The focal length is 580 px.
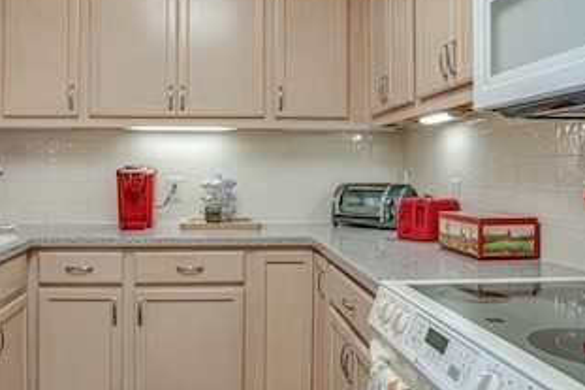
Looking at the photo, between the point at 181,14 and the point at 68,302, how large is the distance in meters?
1.38

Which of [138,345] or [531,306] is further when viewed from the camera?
[138,345]

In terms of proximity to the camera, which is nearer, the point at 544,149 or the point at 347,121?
the point at 544,149

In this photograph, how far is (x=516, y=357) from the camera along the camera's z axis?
0.85 metres

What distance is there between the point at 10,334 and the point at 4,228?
573mm

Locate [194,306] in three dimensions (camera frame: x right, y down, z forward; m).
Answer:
(-0.43, 0.48, 2.44)

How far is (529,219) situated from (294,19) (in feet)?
4.68

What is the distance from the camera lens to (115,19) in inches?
101

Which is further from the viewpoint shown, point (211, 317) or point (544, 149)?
point (211, 317)

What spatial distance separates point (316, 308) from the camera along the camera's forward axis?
2430mm

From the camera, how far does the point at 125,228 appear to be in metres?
2.63

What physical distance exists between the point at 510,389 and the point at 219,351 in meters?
1.81

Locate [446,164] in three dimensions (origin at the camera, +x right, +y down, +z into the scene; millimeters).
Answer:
(645, -129, 2527)

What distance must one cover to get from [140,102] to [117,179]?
377 millimetres

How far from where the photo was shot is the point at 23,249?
2.21m

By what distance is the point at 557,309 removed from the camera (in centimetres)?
120

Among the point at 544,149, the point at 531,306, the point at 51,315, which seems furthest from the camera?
the point at 51,315

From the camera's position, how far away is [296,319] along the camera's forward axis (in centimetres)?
249

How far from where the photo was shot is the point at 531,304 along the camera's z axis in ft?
4.08

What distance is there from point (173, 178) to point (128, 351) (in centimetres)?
90

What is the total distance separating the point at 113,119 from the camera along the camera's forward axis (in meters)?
2.58

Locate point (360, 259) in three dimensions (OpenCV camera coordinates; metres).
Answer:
(0.20, 0.20, 1.82)

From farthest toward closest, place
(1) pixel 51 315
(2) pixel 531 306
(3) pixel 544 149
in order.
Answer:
(1) pixel 51 315, (3) pixel 544 149, (2) pixel 531 306
